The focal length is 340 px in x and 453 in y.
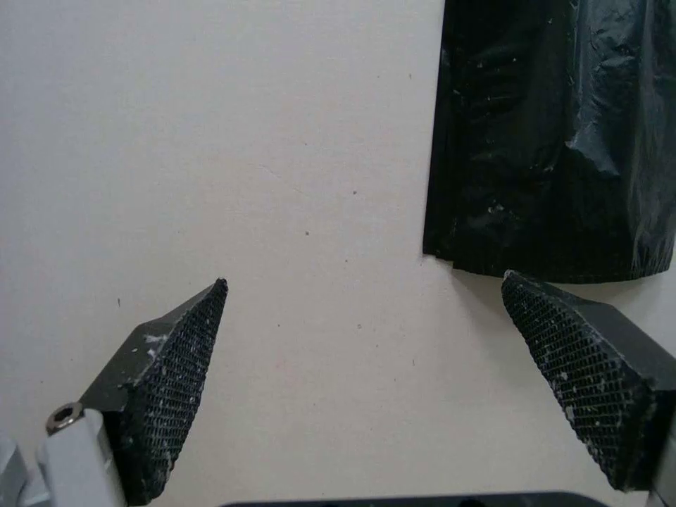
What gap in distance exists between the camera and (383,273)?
17.96 inches

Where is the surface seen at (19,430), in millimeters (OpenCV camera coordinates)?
(-468, 188, 499)

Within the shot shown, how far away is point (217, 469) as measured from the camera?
0.50 meters

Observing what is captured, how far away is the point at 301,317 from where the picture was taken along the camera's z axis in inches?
18.41

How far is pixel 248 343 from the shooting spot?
475mm

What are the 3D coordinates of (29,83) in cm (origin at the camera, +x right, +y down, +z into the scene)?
(-39.1, -16.8, 42.9)

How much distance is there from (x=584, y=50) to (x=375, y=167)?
23.8 cm

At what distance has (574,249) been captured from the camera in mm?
397

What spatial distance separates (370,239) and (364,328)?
0.09 meters

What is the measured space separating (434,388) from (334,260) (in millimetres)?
195

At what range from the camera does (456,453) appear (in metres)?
0.49

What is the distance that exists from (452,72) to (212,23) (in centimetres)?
29.6

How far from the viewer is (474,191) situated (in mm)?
418

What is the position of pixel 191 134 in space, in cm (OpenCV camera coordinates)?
(-18.7, -11.9, 43.6)

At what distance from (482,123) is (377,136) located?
0.12 m

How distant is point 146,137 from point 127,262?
12.8 centimetres

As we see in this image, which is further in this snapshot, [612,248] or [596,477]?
[596,477]

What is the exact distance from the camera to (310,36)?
0.42 metres

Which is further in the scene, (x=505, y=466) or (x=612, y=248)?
(x=505, y=466)

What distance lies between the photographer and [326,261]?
456 mm
